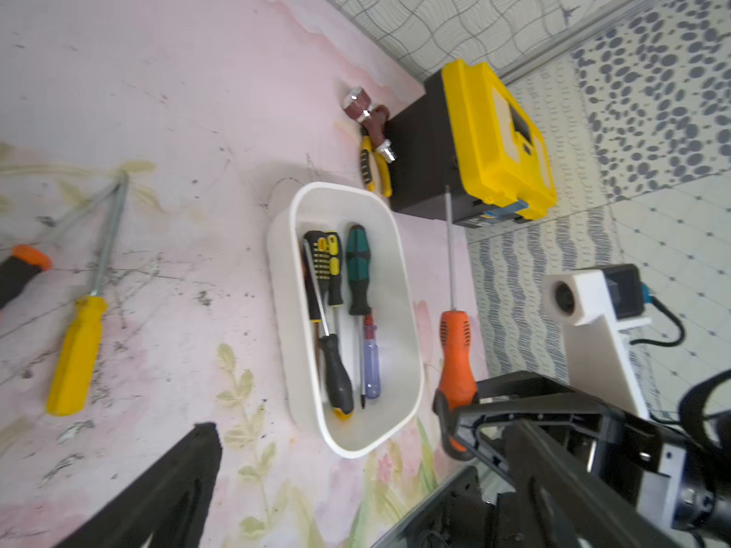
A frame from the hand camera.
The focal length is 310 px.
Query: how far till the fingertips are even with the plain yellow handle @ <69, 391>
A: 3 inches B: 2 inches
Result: A
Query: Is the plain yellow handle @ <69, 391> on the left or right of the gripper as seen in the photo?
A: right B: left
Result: B
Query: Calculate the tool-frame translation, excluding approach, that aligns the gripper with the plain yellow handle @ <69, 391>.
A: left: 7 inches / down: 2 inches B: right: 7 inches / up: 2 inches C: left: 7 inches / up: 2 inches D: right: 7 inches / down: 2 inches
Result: A
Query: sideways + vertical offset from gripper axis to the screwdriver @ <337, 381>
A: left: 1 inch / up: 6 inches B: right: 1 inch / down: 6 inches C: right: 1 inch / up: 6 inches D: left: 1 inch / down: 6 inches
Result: D
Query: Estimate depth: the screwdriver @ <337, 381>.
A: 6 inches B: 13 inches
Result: B
